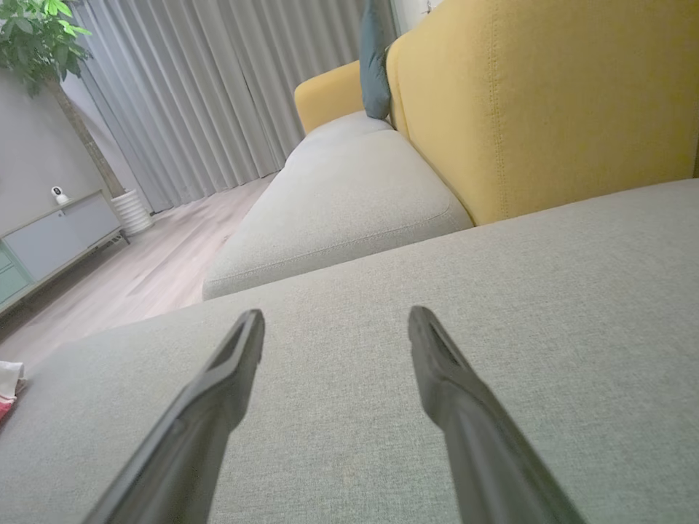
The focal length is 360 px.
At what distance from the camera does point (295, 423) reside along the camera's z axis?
0.257 m

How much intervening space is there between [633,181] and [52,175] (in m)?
3.717

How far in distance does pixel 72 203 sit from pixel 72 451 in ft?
9.672

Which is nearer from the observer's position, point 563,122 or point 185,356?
point 185,356

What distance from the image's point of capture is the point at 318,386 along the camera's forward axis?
11.06 inches

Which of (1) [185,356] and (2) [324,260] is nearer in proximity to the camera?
(1) [185,356]

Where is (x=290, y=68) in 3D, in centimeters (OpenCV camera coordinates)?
(-56.5, -182.9, 349.6)

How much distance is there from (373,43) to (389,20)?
6.489 ft

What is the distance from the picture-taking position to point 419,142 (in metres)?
1.195

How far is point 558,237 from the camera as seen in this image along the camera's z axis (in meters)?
0.385

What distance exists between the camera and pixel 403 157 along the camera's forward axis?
1035 mm

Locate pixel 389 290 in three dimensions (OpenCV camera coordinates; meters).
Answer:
(0.042, 0.031, 0.379)

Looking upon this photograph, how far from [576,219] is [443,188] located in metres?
0.367

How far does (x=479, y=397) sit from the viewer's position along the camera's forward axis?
0.245 ft

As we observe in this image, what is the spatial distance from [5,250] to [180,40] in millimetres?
2465

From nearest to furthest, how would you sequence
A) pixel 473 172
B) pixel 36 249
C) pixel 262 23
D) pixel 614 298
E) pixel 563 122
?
pixel 614 298 < pixel 563 122 < pixel 473 172 < pixel 36 249 < pixel 262 23

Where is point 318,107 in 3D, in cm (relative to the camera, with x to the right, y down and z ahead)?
(-24.0, -117.6, 282.2)

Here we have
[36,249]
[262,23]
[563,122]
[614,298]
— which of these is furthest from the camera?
[262,23]

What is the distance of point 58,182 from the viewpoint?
2.876m

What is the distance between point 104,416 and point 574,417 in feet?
1.326

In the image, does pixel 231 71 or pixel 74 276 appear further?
pixel 231 71

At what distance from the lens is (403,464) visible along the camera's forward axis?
20.9cm

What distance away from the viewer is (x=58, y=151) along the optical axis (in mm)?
2950
